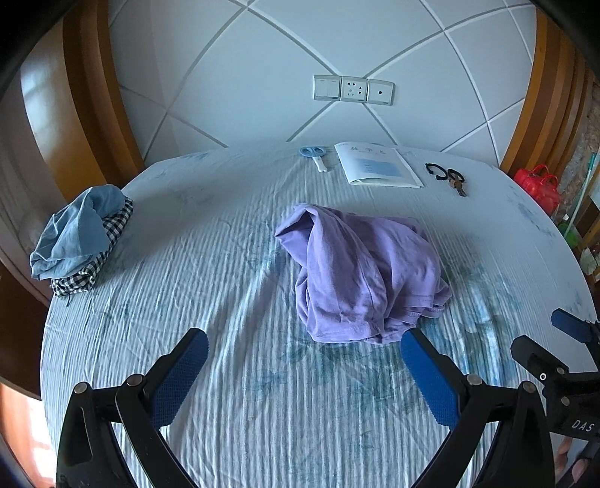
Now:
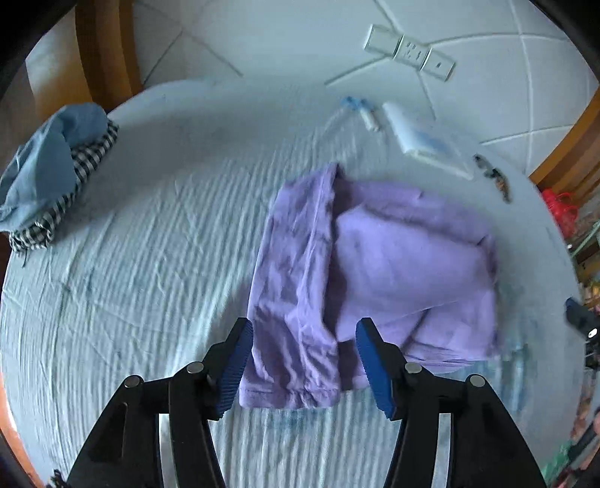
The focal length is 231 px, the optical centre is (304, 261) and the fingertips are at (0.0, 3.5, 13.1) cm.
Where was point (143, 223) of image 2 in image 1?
[162, 267]
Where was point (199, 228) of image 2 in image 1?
[199, 266]
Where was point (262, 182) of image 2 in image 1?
[238, 231]
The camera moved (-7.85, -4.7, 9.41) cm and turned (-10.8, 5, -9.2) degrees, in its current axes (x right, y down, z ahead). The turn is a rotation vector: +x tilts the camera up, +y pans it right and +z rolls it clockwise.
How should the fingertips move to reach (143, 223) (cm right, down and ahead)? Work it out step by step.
Same point in image 1: (162, 267)
Lens distortion: too large to triangulate
Depth ≈ 21.1 cm
Right of the camera ≈ -18.0 cm
Down from the camera ≈ -4.3 cm
Offset = (right, down, depth) - fingertips = (-18.0, -4.3, 21.1) - (0.0, 3.5, 13.1) = (-18.0, -7.8, 8.0) cm
Between the fingers? no
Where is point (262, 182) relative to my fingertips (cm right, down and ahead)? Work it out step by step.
Same point in image 1: (238, 231)
Lens distortion: small
Corrected for the turn = (238, 231) rotated by (10.8, -5, 9.2) degrees = (222, 171)
Disparity in x = 222 - 262 = -40 px
Pixels from centre = 222 - 304 = -82 px
Depth = (focal length × move right - pixels from centre × move ahead) / disparity = (231 × (-7.85) - (-82) × 9.41) / (-40) = (-1813.35 - (-771.62)) / (-40) = -1041.73 / (-40) = 26.0 cm
Right of the camera ≈ -5.0 cm
Down from the camera ≈ -9.4 cm
Offset = (right, down, depth) - fingertips = (-5.0, -9.4, 26.0) - (0.0, 3.5, 13.1) = (-5.0, -12.9, 12.9) cm
Between the fingers? no
